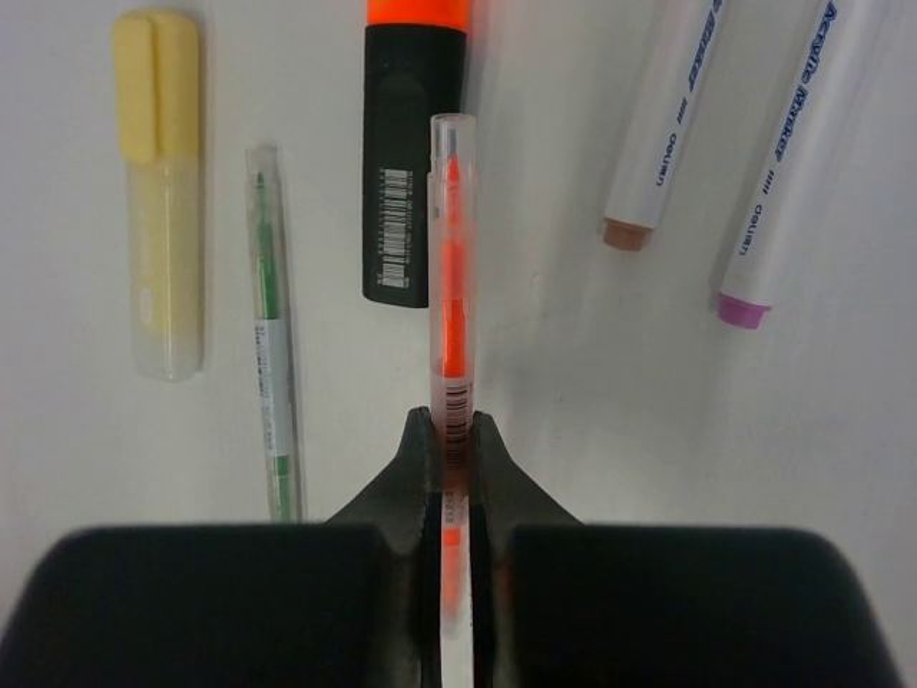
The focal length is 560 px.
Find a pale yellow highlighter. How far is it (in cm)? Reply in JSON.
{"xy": [154, 42], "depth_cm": 16.5}
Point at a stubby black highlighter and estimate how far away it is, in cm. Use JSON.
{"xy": [416, 36], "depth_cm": 13.8}
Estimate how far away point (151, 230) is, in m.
0.18
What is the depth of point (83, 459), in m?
0.24
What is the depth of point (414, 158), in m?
0.15
